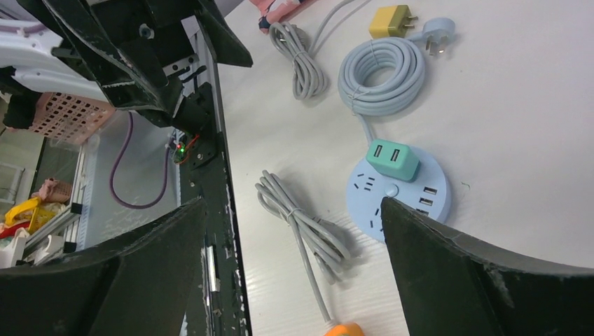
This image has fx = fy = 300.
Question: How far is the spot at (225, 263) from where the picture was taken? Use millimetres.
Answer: 454 mm

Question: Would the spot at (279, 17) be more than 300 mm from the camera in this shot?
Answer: Yes

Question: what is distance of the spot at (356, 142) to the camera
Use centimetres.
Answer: 40 cm

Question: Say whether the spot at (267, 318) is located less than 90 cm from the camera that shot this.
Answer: Yes

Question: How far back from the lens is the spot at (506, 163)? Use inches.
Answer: 12 in

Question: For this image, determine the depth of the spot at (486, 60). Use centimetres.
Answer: 34 cm

